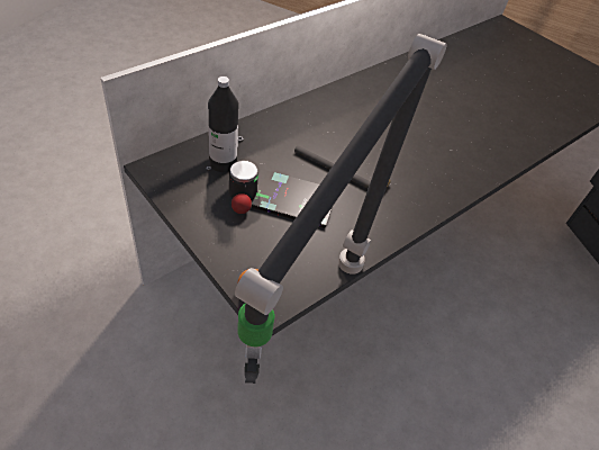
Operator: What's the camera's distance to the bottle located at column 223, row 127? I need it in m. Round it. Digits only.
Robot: 1.5
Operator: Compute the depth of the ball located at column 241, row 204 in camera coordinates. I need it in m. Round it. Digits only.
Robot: 1.5
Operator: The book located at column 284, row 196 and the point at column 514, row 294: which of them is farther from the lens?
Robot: point at column 514, row 294
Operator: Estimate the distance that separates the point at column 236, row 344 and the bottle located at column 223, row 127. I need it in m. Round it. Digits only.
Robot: 0.9
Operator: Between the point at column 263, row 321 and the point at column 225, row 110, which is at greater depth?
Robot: point at column 225, row 110
